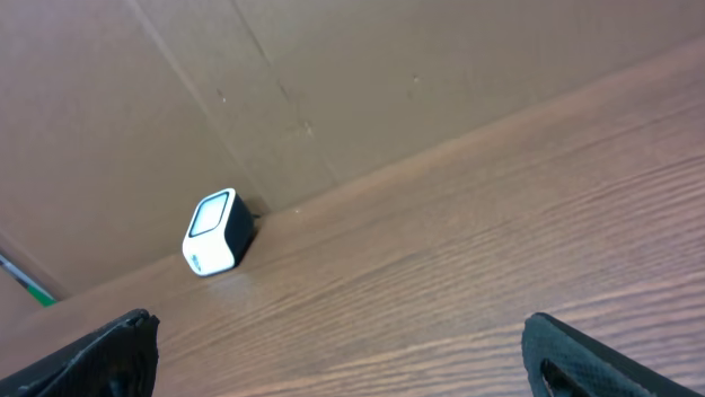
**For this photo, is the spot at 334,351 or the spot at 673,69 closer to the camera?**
the spot at 334,351

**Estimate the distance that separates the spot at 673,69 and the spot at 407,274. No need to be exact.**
~44 centimeters

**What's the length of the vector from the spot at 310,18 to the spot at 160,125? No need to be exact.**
~33 centimeters

